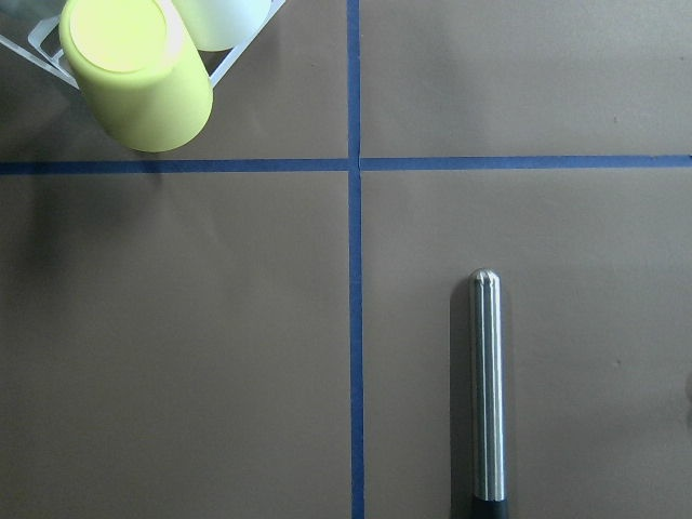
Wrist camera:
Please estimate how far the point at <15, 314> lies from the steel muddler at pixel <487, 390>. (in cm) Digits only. 37
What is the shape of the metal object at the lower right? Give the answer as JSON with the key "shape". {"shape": "long thin rod with a rounded end"}
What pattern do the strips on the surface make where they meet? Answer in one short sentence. They cross each other to form a plus-shaped pattern.
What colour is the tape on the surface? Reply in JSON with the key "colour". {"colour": "blue"}
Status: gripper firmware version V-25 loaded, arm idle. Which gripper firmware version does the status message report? V-25
